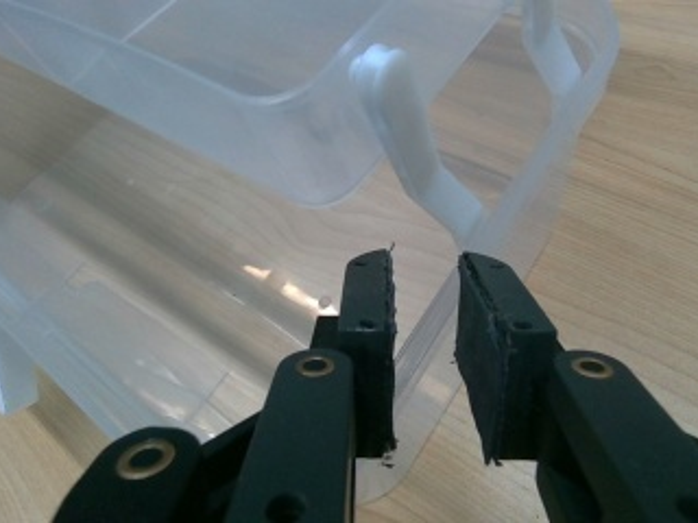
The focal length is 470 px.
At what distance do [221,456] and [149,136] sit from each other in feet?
1.002

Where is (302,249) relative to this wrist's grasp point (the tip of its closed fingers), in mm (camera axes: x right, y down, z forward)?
(-41, -15, 138)

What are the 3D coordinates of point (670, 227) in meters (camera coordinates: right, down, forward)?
(0.149, -0.016, 0.208)

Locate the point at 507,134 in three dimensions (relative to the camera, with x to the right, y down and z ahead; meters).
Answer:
(0.088, -0.071, 0.258)

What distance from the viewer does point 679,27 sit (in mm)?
267

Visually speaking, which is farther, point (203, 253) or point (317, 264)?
point (203, 253)

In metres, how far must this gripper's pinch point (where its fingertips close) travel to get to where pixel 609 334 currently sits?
0.124

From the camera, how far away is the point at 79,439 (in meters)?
0.226

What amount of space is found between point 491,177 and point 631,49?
0.411 ft

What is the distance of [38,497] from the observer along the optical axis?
216 millimetres

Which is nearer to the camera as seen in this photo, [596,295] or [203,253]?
[596,295]

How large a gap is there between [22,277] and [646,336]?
325 millimetres

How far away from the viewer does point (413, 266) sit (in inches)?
8.98

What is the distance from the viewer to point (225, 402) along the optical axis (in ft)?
0.712

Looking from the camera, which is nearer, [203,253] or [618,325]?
[618,325]

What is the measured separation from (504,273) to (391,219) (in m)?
0.155

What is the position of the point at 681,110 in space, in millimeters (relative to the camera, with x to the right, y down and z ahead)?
(177, -81, 238)

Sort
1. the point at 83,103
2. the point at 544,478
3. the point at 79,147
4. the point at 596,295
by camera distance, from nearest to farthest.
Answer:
the point at 544,478 < the point at 596,295 < the point at 79,147 < the point at 83,103

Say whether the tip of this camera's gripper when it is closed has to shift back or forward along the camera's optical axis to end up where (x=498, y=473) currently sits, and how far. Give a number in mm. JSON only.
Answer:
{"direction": "forward", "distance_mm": 64}

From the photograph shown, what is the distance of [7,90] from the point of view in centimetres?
39.5

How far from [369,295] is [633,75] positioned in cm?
25.7

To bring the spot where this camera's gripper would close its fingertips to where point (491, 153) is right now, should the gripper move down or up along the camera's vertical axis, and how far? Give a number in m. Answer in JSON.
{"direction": "up", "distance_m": 0.067}

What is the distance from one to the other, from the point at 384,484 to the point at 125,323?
0.156 meters

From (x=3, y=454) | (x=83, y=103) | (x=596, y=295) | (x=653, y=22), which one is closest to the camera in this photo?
(x=596, y=295)

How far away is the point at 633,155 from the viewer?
0.231 meters

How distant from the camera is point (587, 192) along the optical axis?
227 mm

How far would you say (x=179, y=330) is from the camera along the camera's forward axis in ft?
0.792
